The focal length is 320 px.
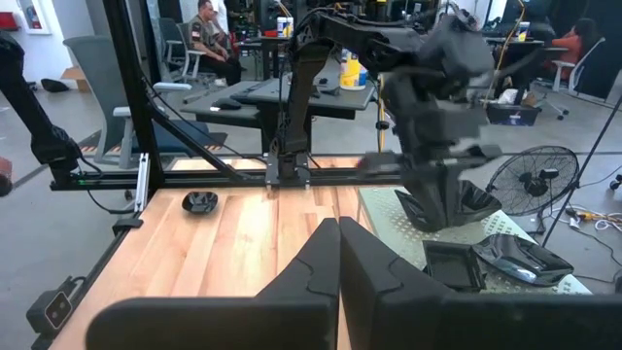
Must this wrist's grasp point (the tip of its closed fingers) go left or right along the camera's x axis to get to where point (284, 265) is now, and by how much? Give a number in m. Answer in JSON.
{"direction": "left", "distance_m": 0.058}

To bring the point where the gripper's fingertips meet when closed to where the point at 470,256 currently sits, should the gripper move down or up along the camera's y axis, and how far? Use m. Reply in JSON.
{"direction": "down", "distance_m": 0.081}

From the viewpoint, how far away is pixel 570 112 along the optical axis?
423.2cm

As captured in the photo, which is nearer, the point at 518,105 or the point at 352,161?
the point at 352,161

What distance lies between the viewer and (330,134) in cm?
325.9

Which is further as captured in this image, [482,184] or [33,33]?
[33,33]

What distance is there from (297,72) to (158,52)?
3.89 metres

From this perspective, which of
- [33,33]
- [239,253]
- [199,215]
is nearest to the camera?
[239,253]

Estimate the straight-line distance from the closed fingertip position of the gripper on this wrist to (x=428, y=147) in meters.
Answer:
0.30

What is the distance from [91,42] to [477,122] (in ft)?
6.41

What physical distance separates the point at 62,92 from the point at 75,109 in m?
0.91

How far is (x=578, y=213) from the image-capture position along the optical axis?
2191 millimetres

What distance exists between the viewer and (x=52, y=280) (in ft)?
4.95

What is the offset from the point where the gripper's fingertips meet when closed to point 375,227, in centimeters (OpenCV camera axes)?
(9.0, 5.8, 36.8)

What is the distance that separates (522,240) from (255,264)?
43.9 cm

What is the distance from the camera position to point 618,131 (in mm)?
3634

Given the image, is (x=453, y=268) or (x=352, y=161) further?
(x=352, y=161)

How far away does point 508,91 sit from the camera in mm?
3950

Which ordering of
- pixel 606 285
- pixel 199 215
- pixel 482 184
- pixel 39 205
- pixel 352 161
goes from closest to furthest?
pixel 199 215 → pixel 352 161 → pixel 606 285 → pixel 39 205 → pixel 482 184

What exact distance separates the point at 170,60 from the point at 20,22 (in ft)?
5.26

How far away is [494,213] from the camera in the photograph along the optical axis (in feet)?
1.64

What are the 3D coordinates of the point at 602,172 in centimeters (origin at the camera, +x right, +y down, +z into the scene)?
(261.6, -3.5, 279.1)

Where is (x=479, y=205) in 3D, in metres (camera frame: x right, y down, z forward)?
(0.262, 0.045, 0.482)

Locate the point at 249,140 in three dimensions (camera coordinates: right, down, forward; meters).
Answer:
(-0.579, -0.349, 3.065)

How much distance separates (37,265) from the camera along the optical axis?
158.5 cm

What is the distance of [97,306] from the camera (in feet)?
1.67

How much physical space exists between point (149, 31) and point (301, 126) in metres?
3.66
